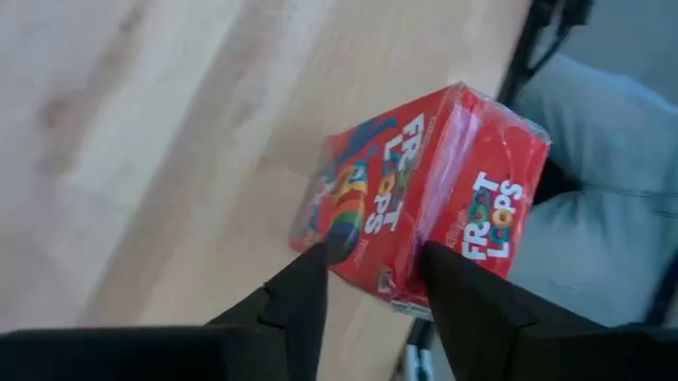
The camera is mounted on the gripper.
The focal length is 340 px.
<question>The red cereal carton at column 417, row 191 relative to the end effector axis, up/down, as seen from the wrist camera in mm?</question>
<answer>21 mm up</answer>
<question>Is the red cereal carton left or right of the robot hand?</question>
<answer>Right</answer>
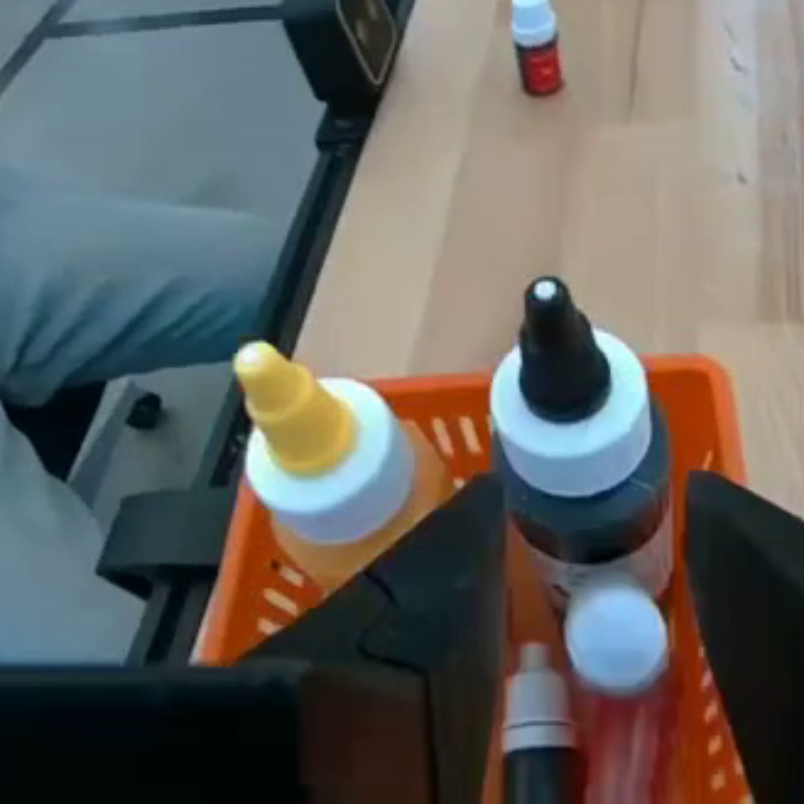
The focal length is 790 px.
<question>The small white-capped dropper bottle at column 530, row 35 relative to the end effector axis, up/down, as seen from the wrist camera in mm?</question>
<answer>69 mm up</answer>
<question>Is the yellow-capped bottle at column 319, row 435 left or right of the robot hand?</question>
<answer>Left</answer>
